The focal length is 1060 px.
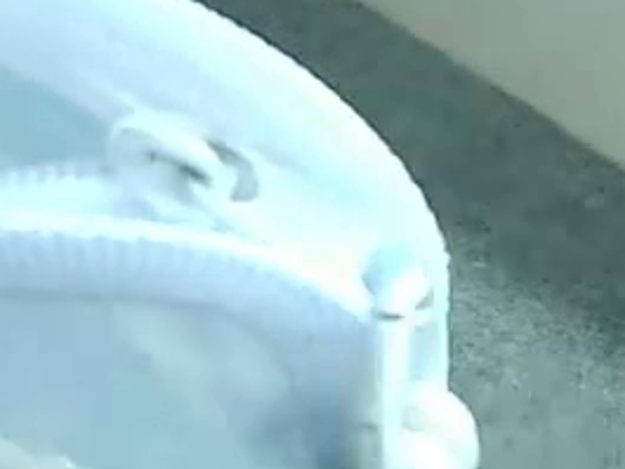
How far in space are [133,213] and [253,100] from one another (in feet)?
0.06

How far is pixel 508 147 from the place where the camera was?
48.9 cm

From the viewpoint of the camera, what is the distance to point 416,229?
117 mm

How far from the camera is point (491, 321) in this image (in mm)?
394

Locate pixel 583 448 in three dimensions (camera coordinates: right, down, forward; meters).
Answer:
(0.092, 0.072, 0.349)

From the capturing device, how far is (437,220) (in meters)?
0.44

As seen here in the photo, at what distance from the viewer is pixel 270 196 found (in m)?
0.12

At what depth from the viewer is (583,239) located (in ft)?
1.45

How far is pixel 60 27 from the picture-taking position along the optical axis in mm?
114

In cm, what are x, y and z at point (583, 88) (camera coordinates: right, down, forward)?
(12.8, -6.9, 50.3)

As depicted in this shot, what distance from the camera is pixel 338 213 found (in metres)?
0.12

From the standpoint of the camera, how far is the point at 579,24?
49.2cm

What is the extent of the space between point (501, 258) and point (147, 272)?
326mm

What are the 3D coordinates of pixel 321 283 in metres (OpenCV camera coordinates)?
(0.001, 0.005, 0.112)

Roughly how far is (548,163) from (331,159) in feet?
1.26
